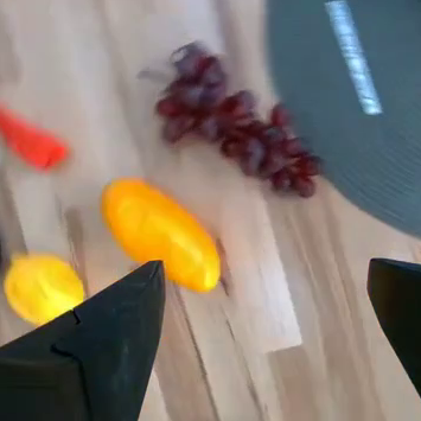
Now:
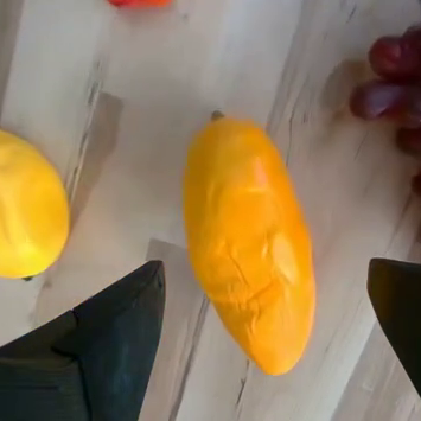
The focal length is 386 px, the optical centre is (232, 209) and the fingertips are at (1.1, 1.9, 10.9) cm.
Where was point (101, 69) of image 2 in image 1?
[59, 200]
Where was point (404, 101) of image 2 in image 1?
[183, 123]
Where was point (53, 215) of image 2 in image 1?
[66, 277]
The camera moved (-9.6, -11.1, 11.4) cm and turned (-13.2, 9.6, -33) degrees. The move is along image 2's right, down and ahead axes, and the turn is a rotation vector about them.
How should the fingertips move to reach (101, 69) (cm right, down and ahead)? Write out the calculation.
Same point in image 1: (59, 200)
Lens distortion: small
Without the rotation = (59, 200) rotated by (13.2, -9.6, 33) degrees = (30, -22)
Shift in y = -22 - 69 = -91 px
Pixels from centre = -22 - 209 = -231 px
Depth = (focal length * move down - pixels from centre * move ahead) / shift = (386 * (-11.1) - (-231) * 11.4) / (-91) = (-4284.6 - (-2633.4)) / (-91) = -1651.2 / (-91) = 18.1 cm
Right of the camera = (x - centre x) * depth / focal length = (101 - 232) * 18.1 / 386 = -6.1 cm
Down from the camera = (y - centre y) * depth / focal length = (69 - 209) * 18.1 / 386 = -6.6 cm
Offset = (right, down, depth) - fingertips = (-6.1, -6.6, 18.1) - (1.1, 1.9, 10.9) = (-7.2, -8.5, 7.2) cm
Between the fingers? no
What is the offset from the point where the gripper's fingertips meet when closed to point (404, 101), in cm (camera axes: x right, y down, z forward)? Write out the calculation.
Same point in image 1: (183, 123)
Lens distortion: small
Without the rotation = (183, 123) rotated by (13.2, -9.6, 33) degrees = (200, -10)
Shift in x = 200 - 404 = -204 px
Pixels from centre = 200 - 232 = -32 px
Depth = (focal length * move right - pixels from centre * move ahead) / shift = (386 * (-9.6) - (-32) * 11.4) / (-204) = (-3705.6 - (-364.8)) / (-204) = -3340.8 / (-204) = 16.4 cm
Right of the camera = (x - centre x) * depth / focal length = (404 - 232) * 16.4 / 386 = 7.3 cm
Down from the camera = (y - centre y) * depth / focal length = (101 - 209) * 16.4 / 386 = -4.6 cm
Offset = (right, down, depth) - fingertips = (7.3, -4.6, 16.4) - (1.1, 1.9, 10.9) = (6.2, -6.5, 5.5) cm
Between the fingers? no
